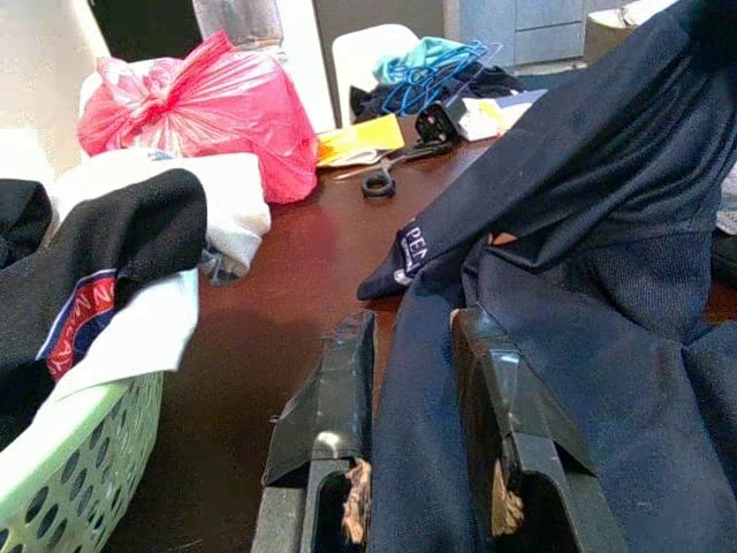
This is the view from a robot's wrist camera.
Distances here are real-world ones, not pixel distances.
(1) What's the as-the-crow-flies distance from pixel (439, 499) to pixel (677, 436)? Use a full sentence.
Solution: The distance separating pixel (439, 499) and pixel (677, 436) is roughly 8 centimetres.
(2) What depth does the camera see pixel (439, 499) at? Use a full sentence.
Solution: The photo places pixel (439, 499) at a depth of 16 centimetres.
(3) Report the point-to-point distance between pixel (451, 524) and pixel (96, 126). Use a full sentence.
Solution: The straight-line distance between pixel (451, 524) and pixel (96, 126) is 42 centimetres.
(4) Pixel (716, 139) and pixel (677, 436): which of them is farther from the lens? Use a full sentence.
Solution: Checking pixel (716, 139) against pixel (677, 436), the farther from the camera turns out to be pixel (716, 139).
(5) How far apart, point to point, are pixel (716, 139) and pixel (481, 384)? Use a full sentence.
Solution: The real-world distance between pixel (716, 139) and pixel (481, 384) is approximately 19 centimetres.
